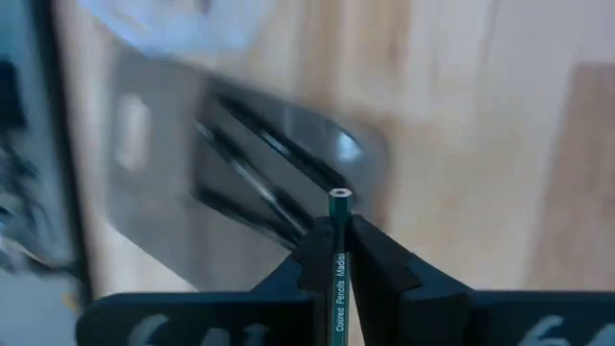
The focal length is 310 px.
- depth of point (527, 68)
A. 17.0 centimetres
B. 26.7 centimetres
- A. 17.0 centimetres
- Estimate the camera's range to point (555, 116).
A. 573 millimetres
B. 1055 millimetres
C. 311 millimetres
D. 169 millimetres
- D. 169 millimetres
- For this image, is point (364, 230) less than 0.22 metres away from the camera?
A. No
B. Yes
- B. Yes
